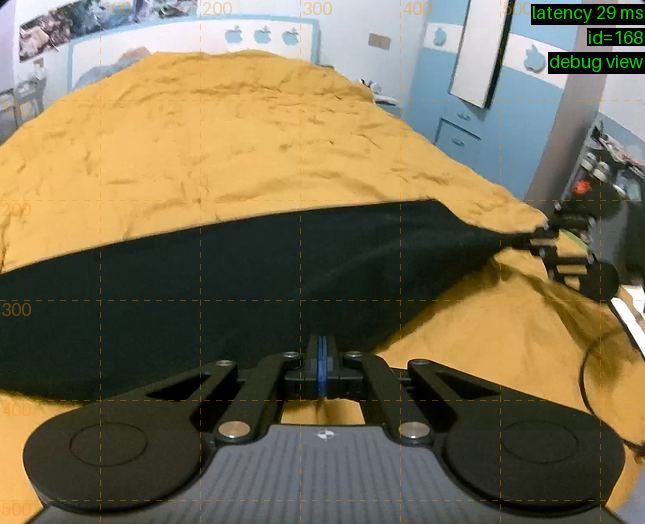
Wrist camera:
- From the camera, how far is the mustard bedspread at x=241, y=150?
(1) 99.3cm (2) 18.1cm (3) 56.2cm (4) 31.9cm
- 3
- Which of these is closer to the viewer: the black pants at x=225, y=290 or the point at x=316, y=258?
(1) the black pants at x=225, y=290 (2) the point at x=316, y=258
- 1
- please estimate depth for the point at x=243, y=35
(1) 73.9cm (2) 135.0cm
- 2
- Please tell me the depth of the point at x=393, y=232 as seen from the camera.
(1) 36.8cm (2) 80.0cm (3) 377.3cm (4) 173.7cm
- 1
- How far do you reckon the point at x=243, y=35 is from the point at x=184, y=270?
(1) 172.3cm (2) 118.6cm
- 1
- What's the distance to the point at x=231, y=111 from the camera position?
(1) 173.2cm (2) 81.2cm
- 2
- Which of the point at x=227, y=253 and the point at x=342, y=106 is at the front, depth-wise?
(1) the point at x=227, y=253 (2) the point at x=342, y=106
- 1
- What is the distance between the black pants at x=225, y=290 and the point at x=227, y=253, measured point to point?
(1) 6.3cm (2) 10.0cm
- 1
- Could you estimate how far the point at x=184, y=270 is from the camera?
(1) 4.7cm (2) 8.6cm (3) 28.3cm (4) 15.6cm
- 3
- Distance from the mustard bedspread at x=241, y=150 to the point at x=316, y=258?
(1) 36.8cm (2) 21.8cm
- 1
